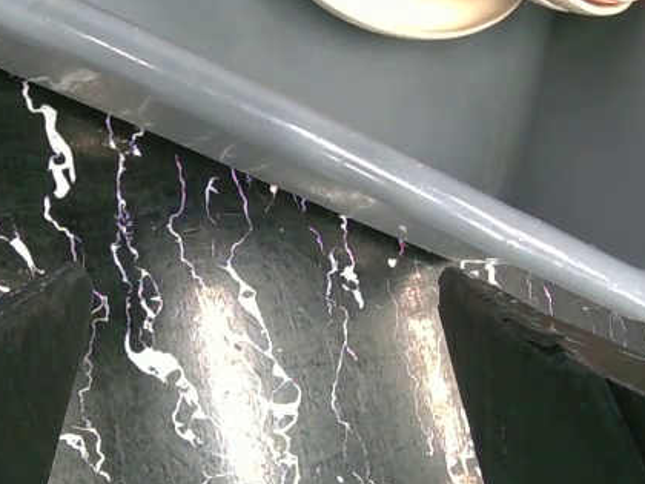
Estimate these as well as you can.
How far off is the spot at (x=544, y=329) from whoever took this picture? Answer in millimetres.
104
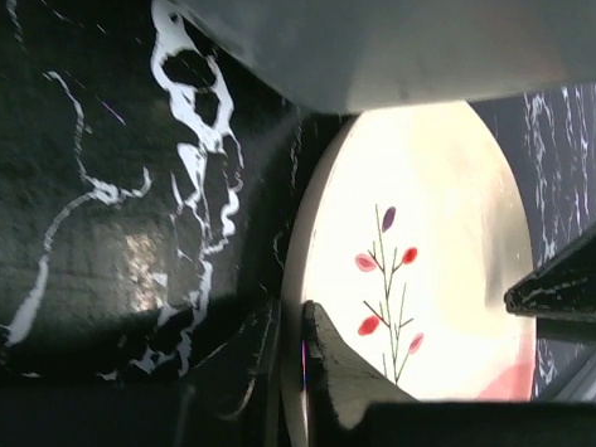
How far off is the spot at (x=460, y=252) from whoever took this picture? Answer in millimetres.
239
